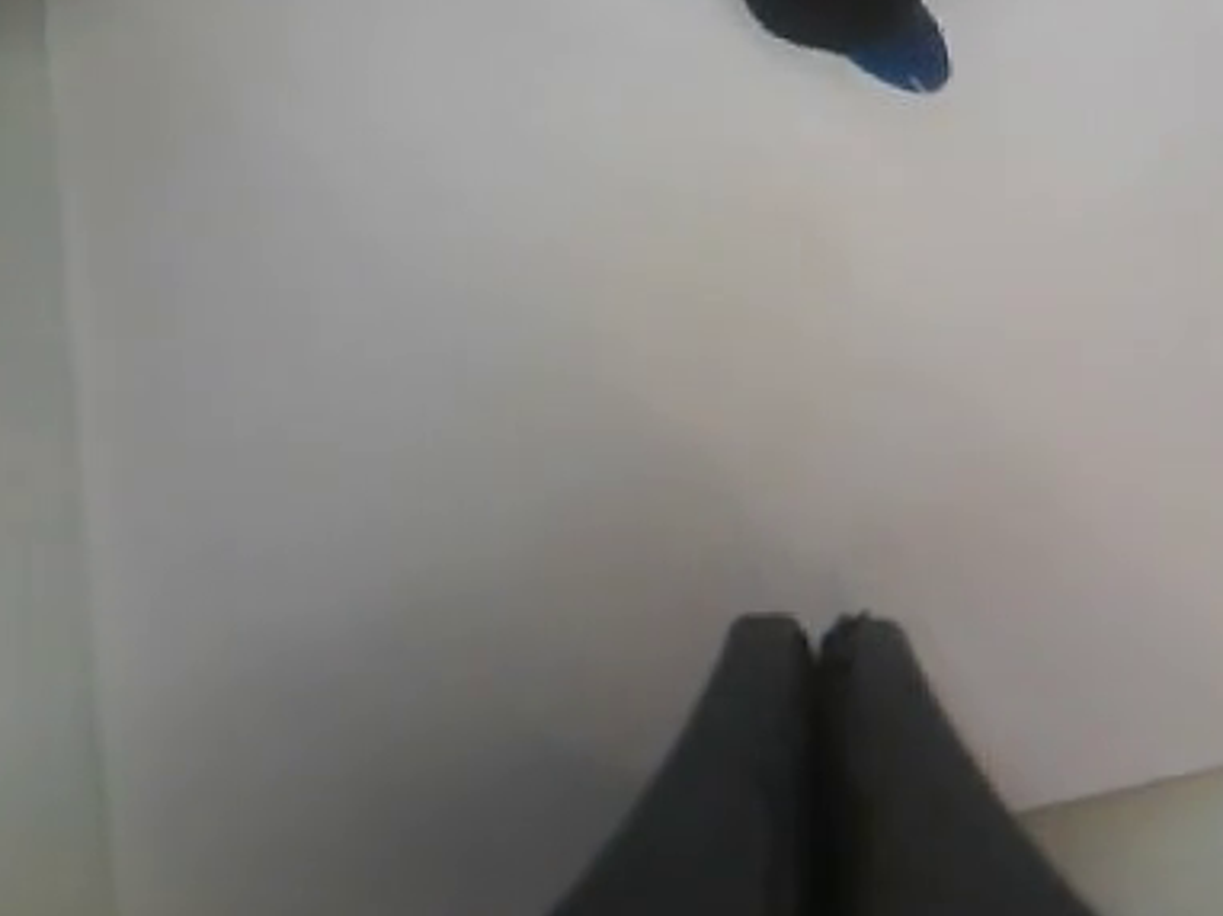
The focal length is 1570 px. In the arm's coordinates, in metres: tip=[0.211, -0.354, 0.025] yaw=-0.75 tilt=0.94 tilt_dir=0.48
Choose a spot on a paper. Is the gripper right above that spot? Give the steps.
Paper: at (1122, 424)
Spot straight below the gripper: (766, 765)
Gap right in the image ~ 0.039 m
Gap up in the image ~ 0.038 m
Image right, in the arm's axes = (cos(yaw), sin(yaw)) = (cos(-0.75), sin(-0.75)) = (0.732, -0.682)
Image up, in the arm's axes = (-sin(yaw), cos(yaw)) = (0.682, 0.732)
Move = gap right * image right + gap up * image up = 0.039 * (0.732, -0.682) + 0.038 * (0.682, 0.732) = (0.054, 0.001) m
Target = tip + move = (0.211, -0.354) + (0.054, 0.001) = (0.265, -0.353) m
Length of the move = sqrt(0.054**2 + 0.001**2) = 0.054 m
Lined up (within 0.02 m)? 0.054 >= 0.02, so no
